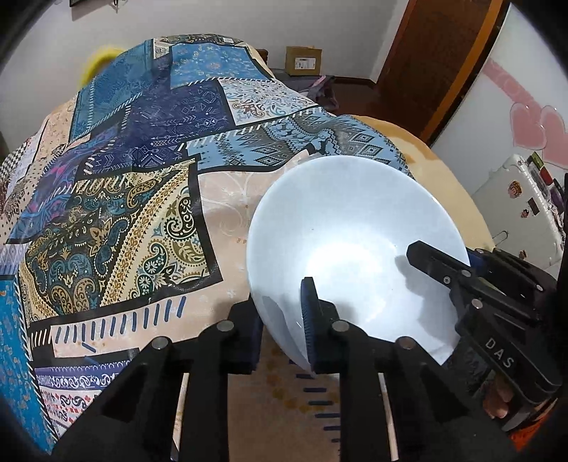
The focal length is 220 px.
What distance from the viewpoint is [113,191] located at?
0.584ft

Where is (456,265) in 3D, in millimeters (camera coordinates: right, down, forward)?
(109, 23, 106)

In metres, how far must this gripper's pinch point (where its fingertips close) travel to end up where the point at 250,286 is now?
0.041

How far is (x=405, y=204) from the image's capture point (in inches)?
5.81

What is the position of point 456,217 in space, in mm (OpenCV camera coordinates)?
(163, -12, 161)

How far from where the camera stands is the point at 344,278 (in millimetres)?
150

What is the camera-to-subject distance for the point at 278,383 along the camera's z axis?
10.3cm

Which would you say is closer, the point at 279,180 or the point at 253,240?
the point at 253,240

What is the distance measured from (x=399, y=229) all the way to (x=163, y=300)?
177mm

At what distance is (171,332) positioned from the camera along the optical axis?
0.113 m

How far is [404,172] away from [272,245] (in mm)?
133

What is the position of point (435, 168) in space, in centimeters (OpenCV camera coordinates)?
(15.3, -6.2, 17.6)

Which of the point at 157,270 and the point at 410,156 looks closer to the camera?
the point at 157,270

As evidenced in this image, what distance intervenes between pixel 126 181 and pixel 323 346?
0.788ft

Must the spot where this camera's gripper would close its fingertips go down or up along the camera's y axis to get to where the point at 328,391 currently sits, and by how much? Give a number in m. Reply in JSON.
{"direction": "down", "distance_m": 0.063}

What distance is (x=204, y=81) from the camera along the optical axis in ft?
0.946

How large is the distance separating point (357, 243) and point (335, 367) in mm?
109

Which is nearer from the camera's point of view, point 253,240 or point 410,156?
point 253,240

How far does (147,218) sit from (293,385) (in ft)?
0.460

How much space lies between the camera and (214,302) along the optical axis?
0.417 feet

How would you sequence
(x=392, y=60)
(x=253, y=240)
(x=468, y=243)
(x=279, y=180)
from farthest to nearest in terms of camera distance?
1. (x=392, y=60)
2. (x=468, y=243)
3. (x=279, y=180)
4. (x=253, y=240)

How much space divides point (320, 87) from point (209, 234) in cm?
126.7

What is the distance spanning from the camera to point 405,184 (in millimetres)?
144

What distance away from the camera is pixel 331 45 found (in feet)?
3.977

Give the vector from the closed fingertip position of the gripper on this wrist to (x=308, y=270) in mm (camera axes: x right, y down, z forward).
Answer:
(16, -7, 16)

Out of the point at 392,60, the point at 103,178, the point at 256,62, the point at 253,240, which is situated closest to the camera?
the point at 253,240

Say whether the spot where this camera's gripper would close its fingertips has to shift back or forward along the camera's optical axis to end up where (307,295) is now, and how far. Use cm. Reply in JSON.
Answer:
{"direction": "back", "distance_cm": 3.0}
